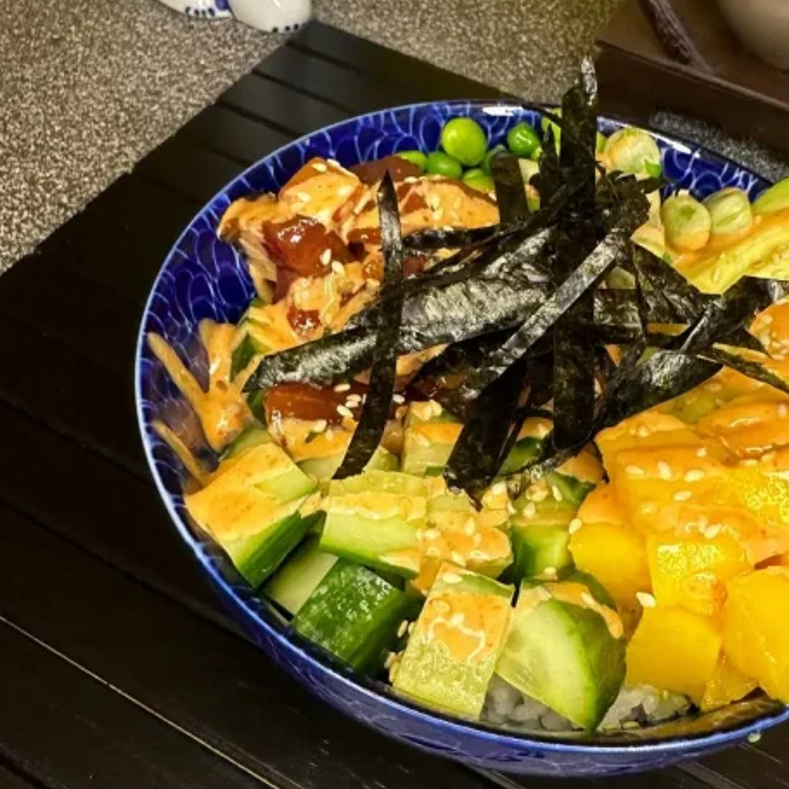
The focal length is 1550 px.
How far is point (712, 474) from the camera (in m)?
0.305
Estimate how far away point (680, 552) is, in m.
0.295
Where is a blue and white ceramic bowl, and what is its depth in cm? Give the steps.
Location: (372, 705)
Edge pixels: (199, 213), (698, 753)
Apparent size = sqrt((698 - 199)^2 + (753 - 213)^2) = 735 px
True size: about 14.9 cm
Depth = focal length * true size / apparent size = 1550 * 14.9 / 735 = 31.4 cm
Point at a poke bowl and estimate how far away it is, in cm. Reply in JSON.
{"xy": [317, 506], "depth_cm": 31.6}
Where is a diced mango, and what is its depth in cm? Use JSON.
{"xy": [782, 635], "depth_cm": 29.5}
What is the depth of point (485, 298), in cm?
34.3
